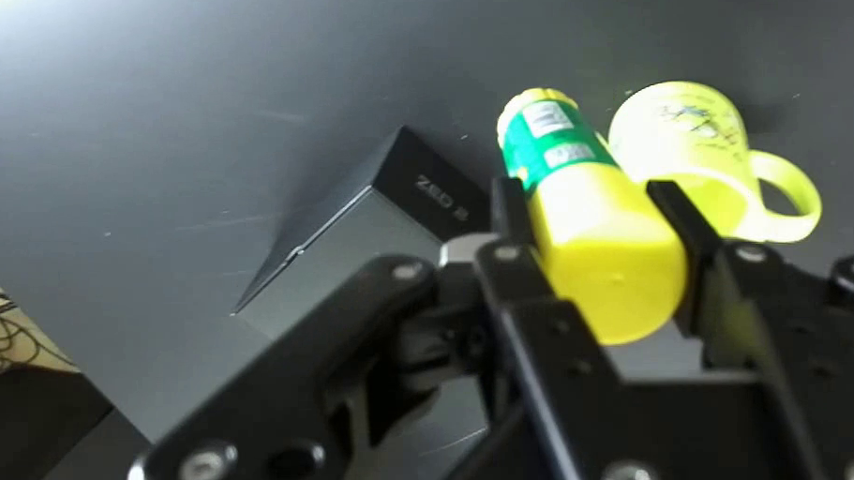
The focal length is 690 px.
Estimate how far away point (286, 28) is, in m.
0.479
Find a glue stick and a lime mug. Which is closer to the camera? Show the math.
Glue stick: pixel (598, 229), depth ≈ 14.1 cm
Lime mug: pixel (680, 130), depth ≈ 38.8 cm
Compare the depths: 14.1 < 38.8
Answer: glue stick
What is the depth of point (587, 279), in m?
0.143
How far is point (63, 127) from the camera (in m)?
0.587
